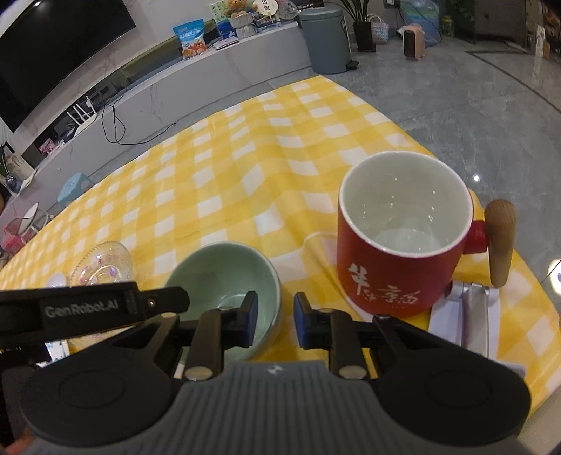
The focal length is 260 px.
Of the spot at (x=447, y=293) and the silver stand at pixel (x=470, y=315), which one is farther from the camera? The spot at (x=447, y=293) is further away.
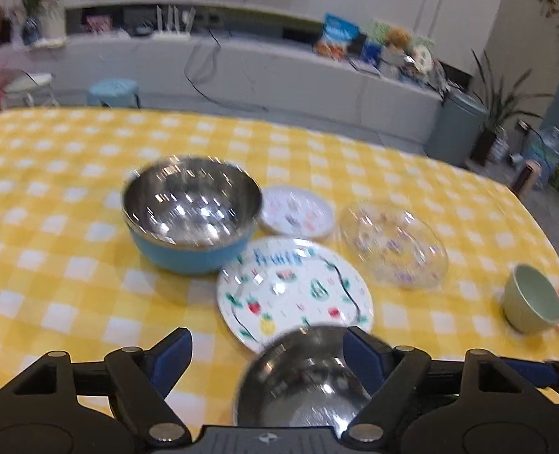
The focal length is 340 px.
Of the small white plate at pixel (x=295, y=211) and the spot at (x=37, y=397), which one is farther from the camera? The small white plate at pixel (x=295, y=211) is further away.
